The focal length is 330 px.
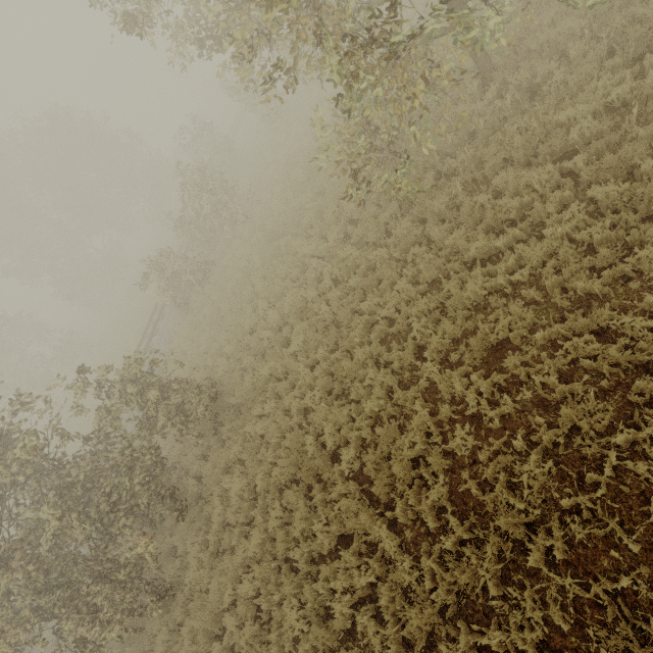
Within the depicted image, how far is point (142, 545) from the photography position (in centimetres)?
796

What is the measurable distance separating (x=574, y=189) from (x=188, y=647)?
12.9 m

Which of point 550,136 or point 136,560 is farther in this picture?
point 136,560

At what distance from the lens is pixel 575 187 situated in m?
6.44

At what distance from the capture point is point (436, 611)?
5.00 m

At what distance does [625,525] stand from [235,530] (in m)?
7.93

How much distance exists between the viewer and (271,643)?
6430 millimetres

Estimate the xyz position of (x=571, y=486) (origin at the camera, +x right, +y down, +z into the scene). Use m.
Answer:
(3.48, 2.27, 4.64)

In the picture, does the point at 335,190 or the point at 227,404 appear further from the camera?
the point at 335,190

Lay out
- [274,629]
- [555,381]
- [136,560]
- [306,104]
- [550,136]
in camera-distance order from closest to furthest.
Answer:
[555,381]
[274,629]
[550,136]
[136,560]
[306,104]

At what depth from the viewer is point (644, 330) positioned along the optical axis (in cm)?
477

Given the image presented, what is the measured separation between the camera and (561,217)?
617 centimetres

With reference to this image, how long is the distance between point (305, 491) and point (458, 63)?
42.8ft

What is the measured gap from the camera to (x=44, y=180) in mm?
26734

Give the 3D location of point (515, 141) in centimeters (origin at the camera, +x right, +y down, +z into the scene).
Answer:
(408, -399, 704)

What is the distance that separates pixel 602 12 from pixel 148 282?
60.5ft

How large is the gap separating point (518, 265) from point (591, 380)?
8.41 feet

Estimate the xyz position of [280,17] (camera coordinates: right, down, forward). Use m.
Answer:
(-0.72, -4.77, 5.04)

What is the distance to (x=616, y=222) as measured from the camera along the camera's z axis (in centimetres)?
566

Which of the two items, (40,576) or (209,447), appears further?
(209,447)

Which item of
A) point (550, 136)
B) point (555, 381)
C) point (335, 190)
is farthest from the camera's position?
point (335, 190)
